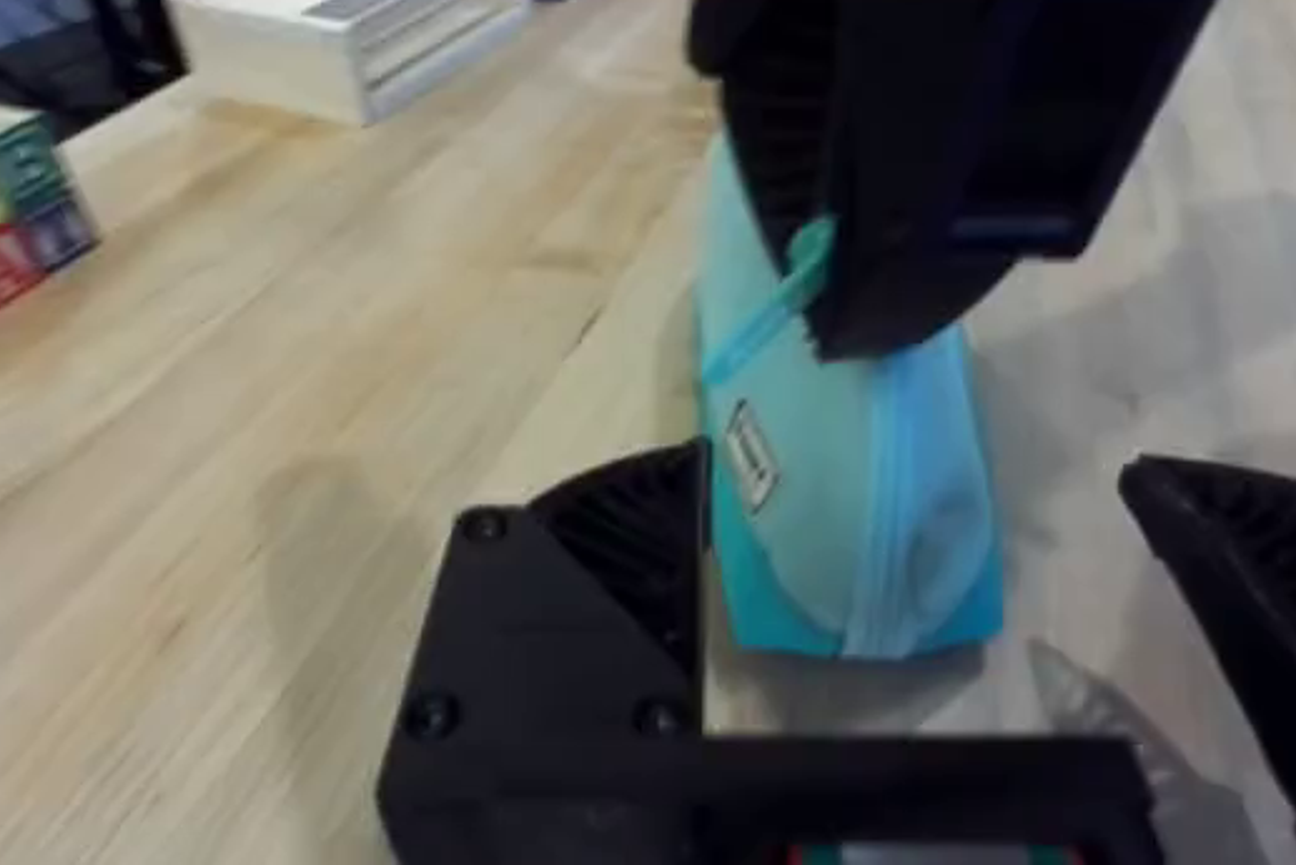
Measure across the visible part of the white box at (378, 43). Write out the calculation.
Physical span: about 19.3 cm
Opposite edges: (184, 43), (492, 43)
Span in pixels = 492 - 184 = 308 px
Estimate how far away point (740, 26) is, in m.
0.17
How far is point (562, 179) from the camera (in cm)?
50.1
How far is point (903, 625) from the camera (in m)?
0.22
